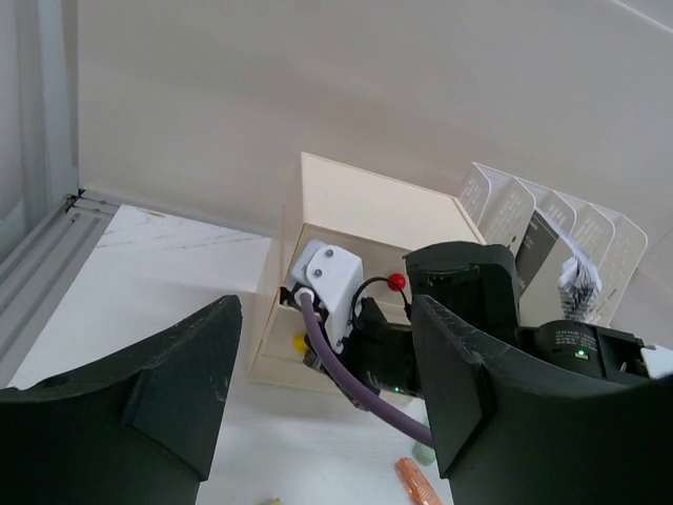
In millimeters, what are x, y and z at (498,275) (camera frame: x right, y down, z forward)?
(102, 11, 264)

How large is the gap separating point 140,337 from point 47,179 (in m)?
0.423

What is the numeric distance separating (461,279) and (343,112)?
483 millimetres

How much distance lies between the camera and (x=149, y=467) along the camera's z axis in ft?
0.261

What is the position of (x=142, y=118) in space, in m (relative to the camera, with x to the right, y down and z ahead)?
(-0.314, -0.223, 0.650)

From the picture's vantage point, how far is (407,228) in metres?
0.447

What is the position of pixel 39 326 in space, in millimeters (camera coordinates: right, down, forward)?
(-350, 79, 474)

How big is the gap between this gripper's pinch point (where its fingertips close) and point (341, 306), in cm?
16.1

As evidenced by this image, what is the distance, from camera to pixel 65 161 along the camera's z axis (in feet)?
2.337

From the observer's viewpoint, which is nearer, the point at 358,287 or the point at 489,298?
the point at 489,298

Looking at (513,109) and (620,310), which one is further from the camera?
(620,310)

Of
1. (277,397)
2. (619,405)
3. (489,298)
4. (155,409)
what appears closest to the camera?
(619,405)

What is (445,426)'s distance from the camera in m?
0.102

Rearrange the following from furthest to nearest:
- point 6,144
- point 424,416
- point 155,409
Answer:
1. point 6,144
2. point 424,416
3. point 155,409

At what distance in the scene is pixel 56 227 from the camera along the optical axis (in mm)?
623

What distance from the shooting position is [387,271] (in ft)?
1.390

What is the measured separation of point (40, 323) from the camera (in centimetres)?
47.8

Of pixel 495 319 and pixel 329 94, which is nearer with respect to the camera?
pixel 495 319

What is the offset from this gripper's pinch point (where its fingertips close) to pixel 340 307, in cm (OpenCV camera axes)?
(0.6, 2.0, 15.8)

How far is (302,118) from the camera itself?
674 mm

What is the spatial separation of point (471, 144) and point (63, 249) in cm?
67.7

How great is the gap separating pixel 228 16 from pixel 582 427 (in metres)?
0.670

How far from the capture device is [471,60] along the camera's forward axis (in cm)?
64.7

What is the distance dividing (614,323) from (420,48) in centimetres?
79.2

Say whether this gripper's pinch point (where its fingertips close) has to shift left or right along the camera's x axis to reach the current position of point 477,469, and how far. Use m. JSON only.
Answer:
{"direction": "right", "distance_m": 0.032}

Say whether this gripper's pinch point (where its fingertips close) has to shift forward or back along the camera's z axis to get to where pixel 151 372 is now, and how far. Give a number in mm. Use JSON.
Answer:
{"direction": "back", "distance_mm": 69}

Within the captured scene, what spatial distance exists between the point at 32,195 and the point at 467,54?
0.775m
